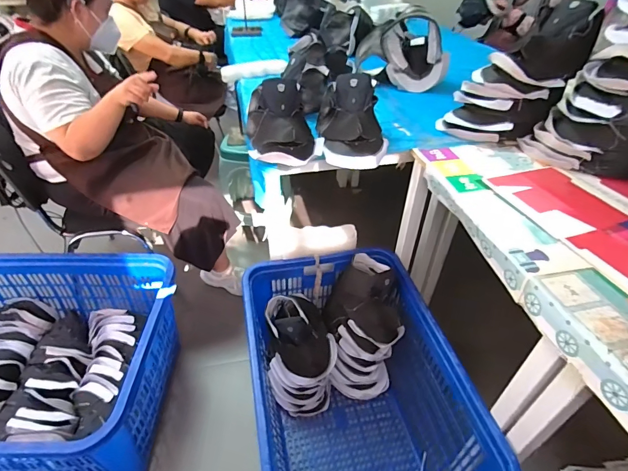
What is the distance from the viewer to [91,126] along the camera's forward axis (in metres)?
0.95

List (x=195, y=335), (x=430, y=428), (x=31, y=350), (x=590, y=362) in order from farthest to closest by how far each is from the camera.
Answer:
(x=195, y=335), (x=31, y=350), (x=430, y=428), (x=590, y=362)

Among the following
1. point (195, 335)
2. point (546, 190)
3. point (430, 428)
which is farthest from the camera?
point (195, 335)

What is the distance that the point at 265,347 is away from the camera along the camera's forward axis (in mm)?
1230

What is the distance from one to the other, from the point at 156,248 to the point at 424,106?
4.356 ft

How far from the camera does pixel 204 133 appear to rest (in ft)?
5.37

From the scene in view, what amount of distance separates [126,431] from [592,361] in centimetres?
100.2

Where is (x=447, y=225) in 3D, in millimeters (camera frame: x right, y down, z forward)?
(449, -34, 1285)

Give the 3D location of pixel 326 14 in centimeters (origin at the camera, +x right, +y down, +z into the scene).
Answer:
(5.1, -98.0, 165.4)

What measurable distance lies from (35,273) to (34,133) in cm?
46.4

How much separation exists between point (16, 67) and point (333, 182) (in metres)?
1.59

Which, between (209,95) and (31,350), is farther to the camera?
(209,95)

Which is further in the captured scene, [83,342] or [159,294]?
[83,342]

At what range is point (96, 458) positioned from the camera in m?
0.88

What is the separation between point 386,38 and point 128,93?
885mm

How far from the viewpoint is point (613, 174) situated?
2.993ft

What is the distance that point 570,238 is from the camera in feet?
2.40

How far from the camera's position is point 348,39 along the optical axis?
5.489ft

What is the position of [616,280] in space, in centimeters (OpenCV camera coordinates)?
(50.4, 7.6, 65.4)

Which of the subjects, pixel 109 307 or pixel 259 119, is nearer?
pixel 259 119

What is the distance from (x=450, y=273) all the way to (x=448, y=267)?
0.03 metres

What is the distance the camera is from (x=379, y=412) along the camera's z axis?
1.23 metres

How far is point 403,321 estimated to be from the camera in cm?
116.7
